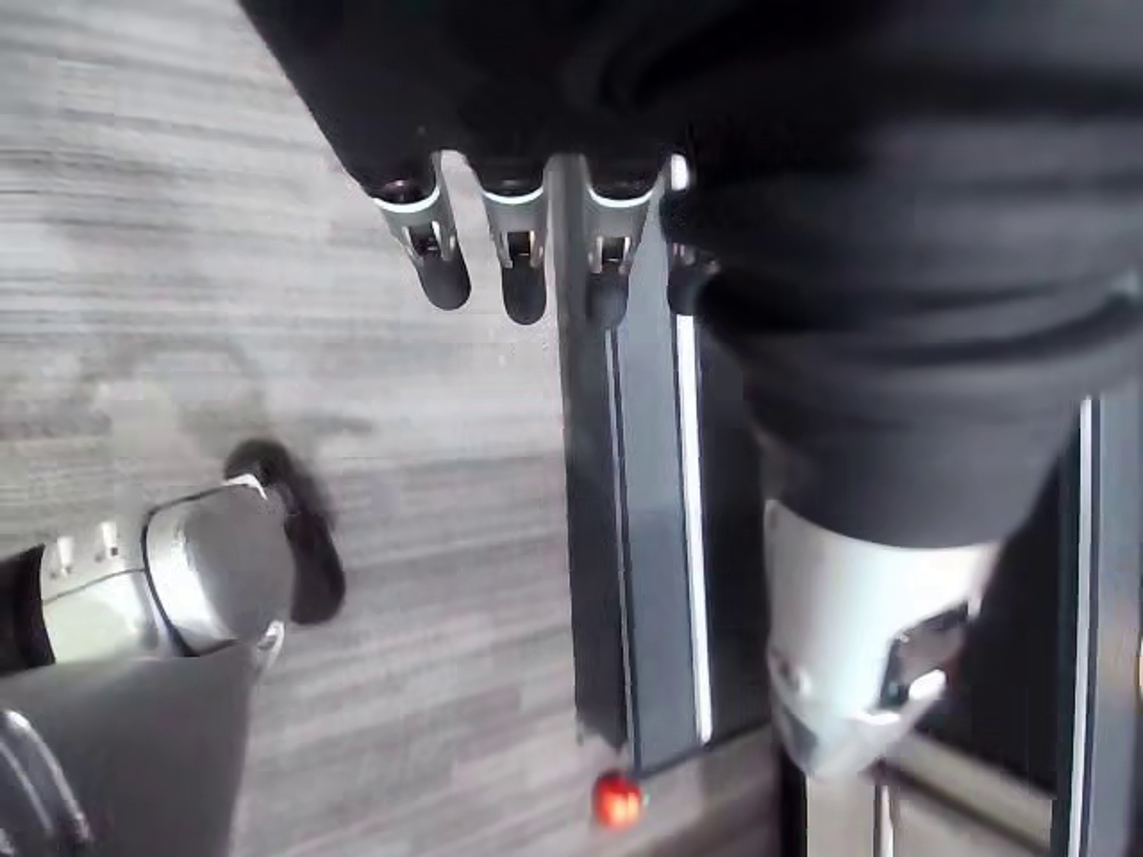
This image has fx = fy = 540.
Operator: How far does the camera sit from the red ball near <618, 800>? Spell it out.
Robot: twenty-seven inches
